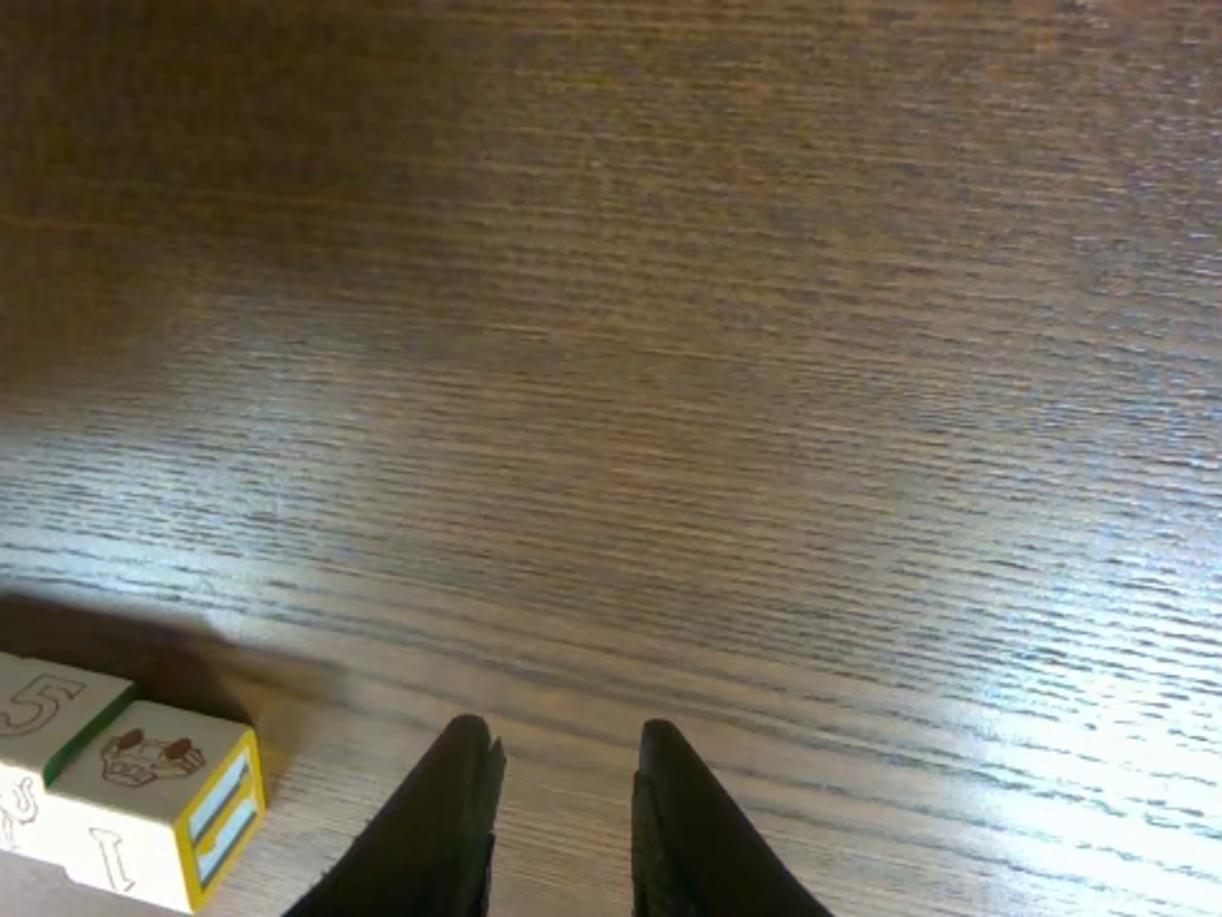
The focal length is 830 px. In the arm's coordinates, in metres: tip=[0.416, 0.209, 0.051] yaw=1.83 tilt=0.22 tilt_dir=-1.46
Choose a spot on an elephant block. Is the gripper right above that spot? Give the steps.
Elephant block: at (154, 803)
Spot straight below the gripper: (631, 527)
Gap right in the picture ≈ -0.093 m
Gap up in the picture ≈ -0.061 m
Picture right, in the arm's axes = (cos(yaw), sin(yaw)) = (cos(1.83), sin(1.83)) = (-0.256, 0.967)
Picture up, in the arm's axes = (-sin(yaw), cos(yaw)) = (-0.967, -0.256)
Move = gap right × picture right + gap up × picture up = -0.093 × (-0.256, 0.967) + (-0.061) × (-0.967, -0.256) = (0.083, -0.074) m
Goal = tip + move = (0.416, 0.209) + (0.083, -0.074) = (0.499, 0.135) m
Length of the move = √(0.083² + (-0.074)²) = 0.111 m
Lined up (within 0.02 m)? 0.111 ≥ 0.02, so no
